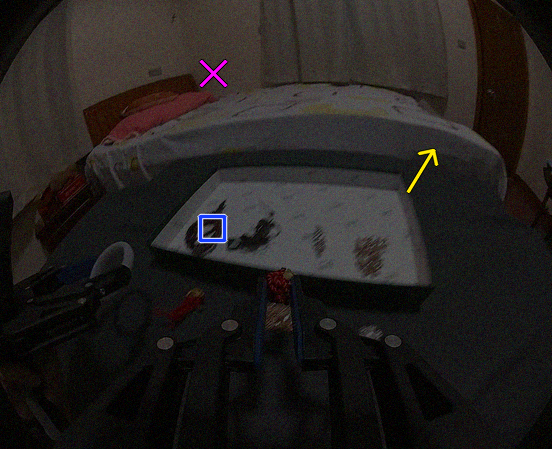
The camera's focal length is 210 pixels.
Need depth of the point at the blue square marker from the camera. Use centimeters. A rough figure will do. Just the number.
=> 29
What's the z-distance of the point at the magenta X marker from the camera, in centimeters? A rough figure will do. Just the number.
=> 167
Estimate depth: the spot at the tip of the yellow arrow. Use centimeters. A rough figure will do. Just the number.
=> 40
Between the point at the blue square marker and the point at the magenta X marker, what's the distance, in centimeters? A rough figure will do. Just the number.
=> 223
